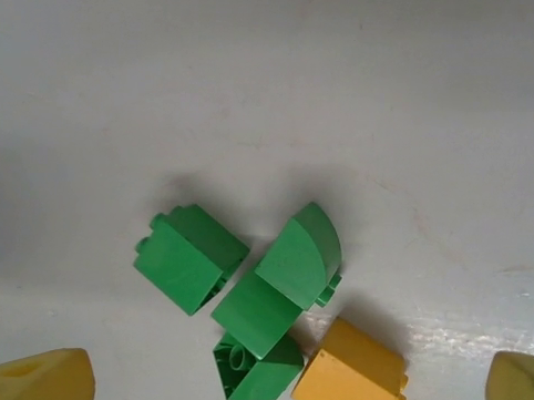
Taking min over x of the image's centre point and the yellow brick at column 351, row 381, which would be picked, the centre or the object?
the centre
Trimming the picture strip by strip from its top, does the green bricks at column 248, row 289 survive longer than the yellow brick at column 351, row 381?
no
